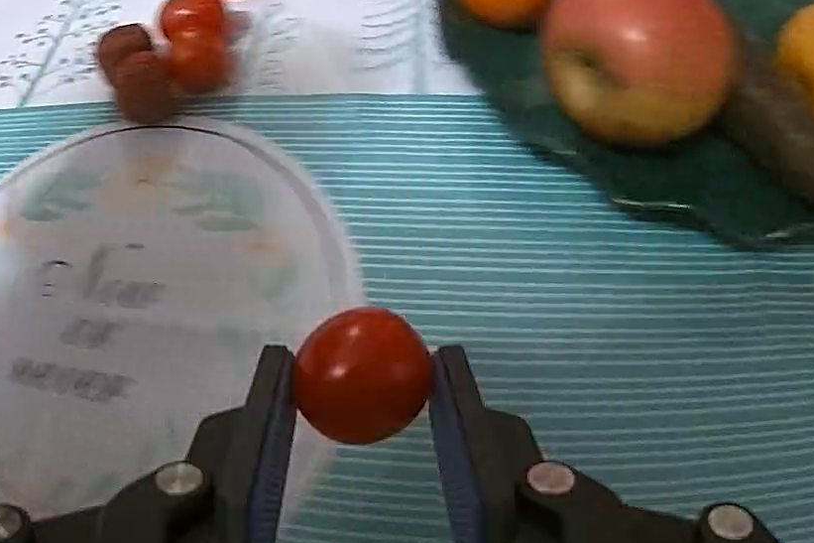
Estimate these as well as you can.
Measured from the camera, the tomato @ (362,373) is 10.6 cm away.
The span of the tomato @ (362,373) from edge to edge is 2.7 cm.
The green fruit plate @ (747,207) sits 17.4 cm from the camera.
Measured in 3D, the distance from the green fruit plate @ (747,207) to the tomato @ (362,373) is 14.9 cm.
